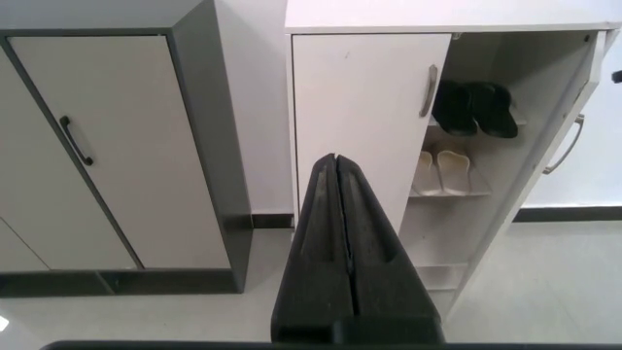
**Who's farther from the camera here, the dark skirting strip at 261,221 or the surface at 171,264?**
The dark skirting strip at 261,221

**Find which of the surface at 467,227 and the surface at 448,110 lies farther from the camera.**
The surface at 467,227

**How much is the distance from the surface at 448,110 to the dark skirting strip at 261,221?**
72.6 centimeters

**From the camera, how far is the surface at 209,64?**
66.2 centimeters

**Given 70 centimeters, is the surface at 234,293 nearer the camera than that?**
No

